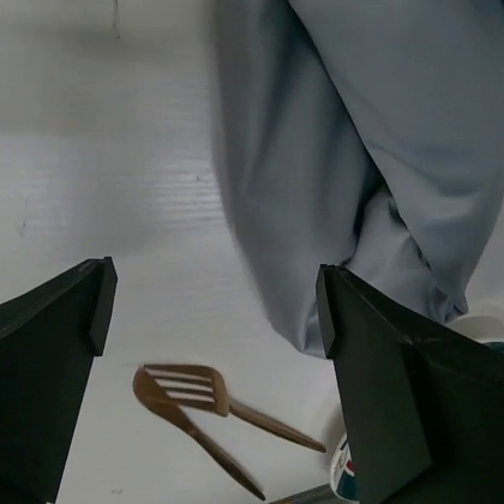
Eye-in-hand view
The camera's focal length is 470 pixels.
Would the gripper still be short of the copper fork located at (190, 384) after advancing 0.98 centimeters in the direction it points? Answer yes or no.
Yes
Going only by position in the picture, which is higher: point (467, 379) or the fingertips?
The fingertips
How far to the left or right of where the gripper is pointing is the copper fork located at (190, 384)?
2 centimeters to the left
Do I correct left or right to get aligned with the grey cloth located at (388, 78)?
Right
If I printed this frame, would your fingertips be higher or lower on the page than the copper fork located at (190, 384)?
Higher
